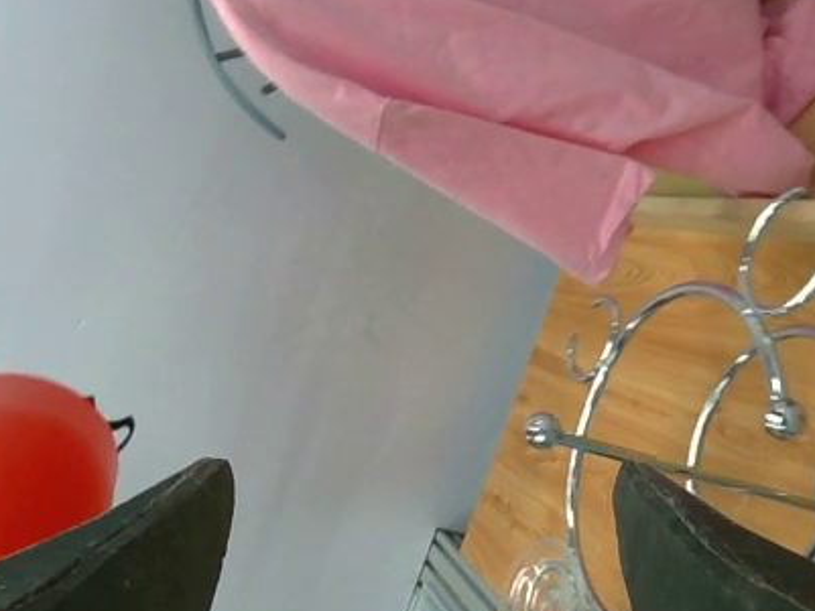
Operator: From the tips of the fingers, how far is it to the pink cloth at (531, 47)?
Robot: 434 mm
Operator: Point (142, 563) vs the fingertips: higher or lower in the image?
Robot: lower
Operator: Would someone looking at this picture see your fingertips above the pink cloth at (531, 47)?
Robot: no
